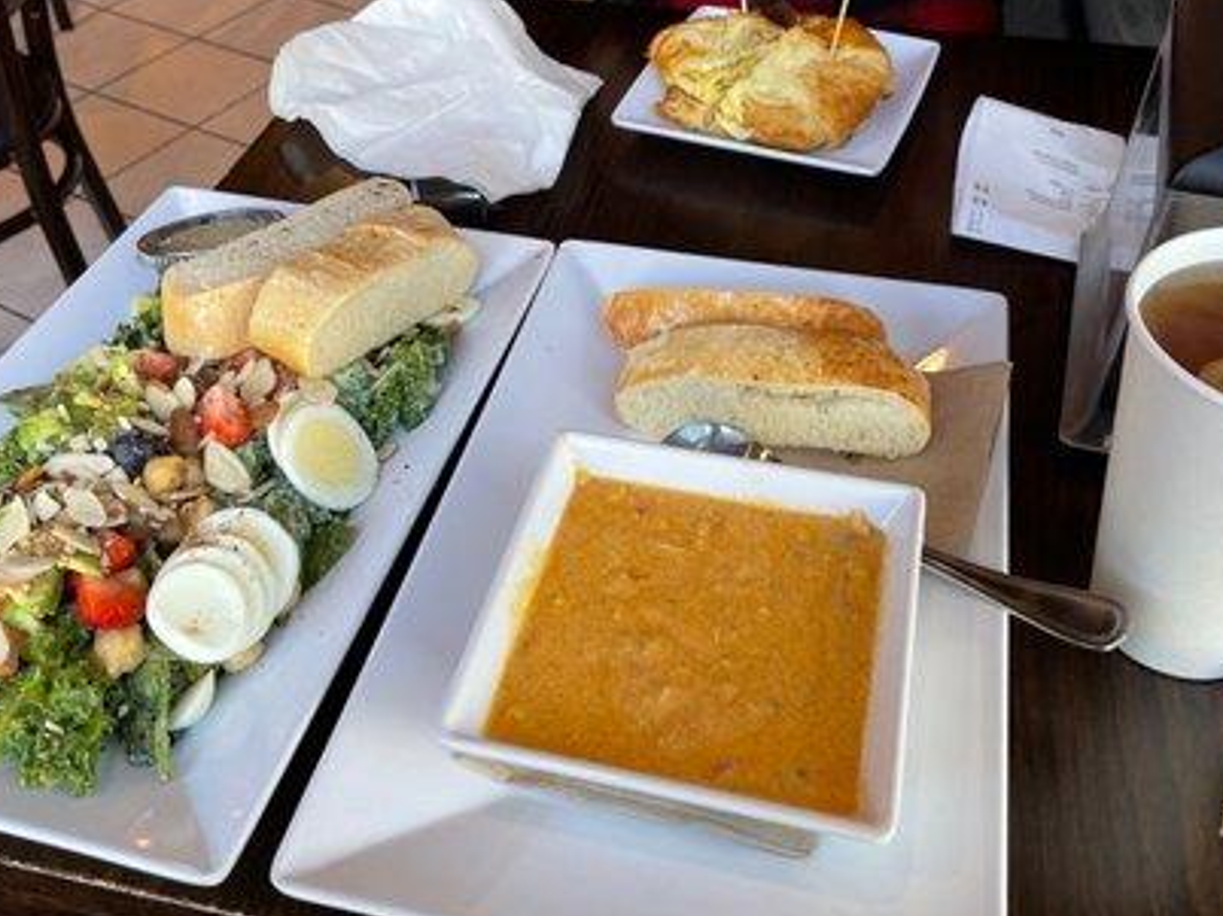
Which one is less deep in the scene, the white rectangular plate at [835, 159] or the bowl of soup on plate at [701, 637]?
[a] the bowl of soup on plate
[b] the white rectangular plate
[a] the bowl of soup on plate
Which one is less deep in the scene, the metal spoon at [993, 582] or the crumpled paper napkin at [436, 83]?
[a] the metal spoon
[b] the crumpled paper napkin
[a] the metal spoon
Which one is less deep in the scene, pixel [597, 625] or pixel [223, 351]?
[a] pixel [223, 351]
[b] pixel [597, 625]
[b] pixel [597, 625]
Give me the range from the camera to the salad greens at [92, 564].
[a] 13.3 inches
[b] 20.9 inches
[b] 20.9 inches
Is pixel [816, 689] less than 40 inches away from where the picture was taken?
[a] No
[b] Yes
[b] Yes
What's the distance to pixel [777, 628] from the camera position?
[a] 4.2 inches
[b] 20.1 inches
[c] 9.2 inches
[b] 20.1 inches
